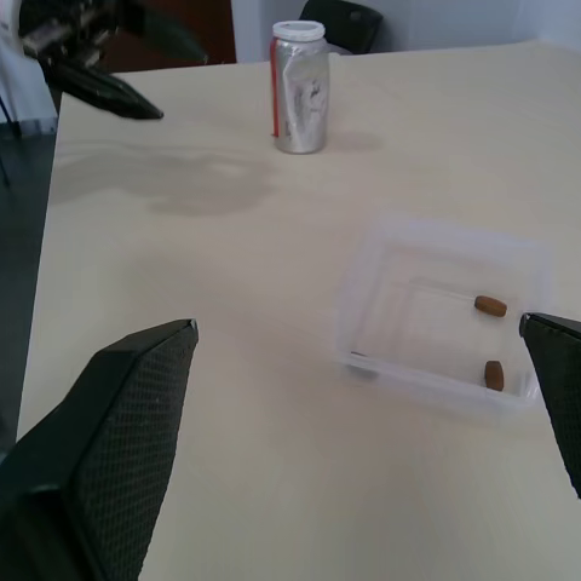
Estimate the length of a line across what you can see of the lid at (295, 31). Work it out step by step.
Actual size: about 4.3 cm
Opposite edges: (274, 31), (324, 31)
Size in the image = 324 - 274 = 50 px
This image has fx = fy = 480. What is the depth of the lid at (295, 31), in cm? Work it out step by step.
Distance = focal length * actual size / size in the image = 480 * 4.3 / 50 = 41.3 cm
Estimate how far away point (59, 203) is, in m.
0.376
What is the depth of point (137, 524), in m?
0.069
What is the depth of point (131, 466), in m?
0.067
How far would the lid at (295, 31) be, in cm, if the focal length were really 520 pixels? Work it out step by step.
Distance = focal length * actual size / size in the image = 520 * 4.3 / 50 = 44.7 cm
